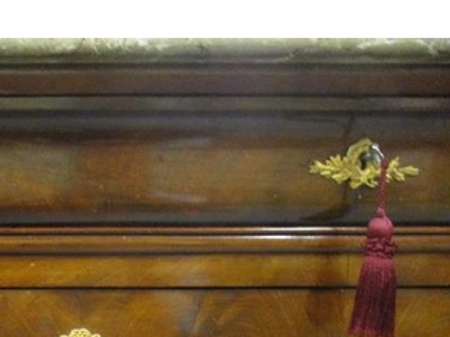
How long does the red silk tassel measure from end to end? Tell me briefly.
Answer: Around 16.5cm, longest side.
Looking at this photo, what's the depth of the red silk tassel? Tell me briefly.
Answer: It's about 88.6cm away.
